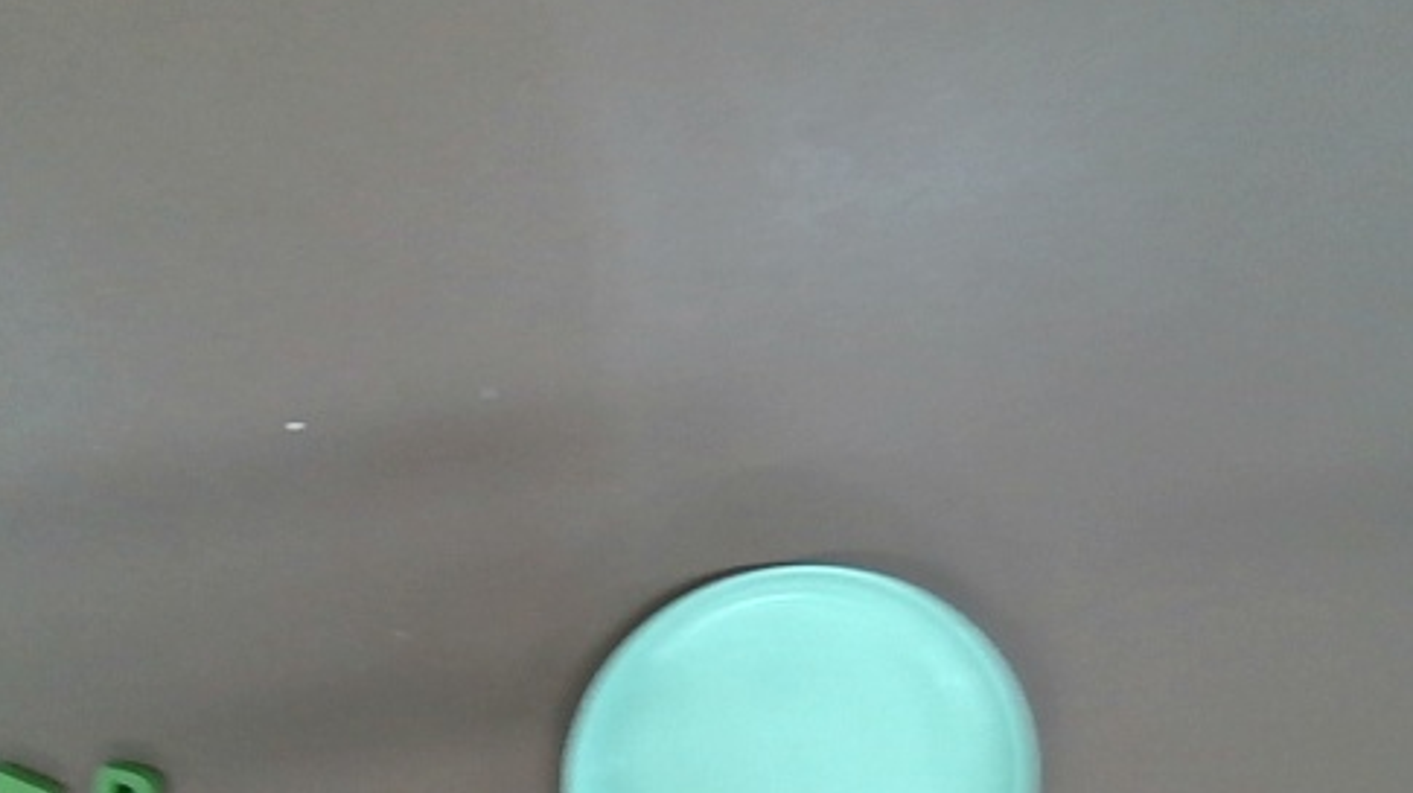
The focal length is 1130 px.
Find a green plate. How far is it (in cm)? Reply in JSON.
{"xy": [802, 776], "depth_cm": 50.1}
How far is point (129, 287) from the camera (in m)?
0.452
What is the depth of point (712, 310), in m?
0.459
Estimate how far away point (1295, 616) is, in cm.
49.3
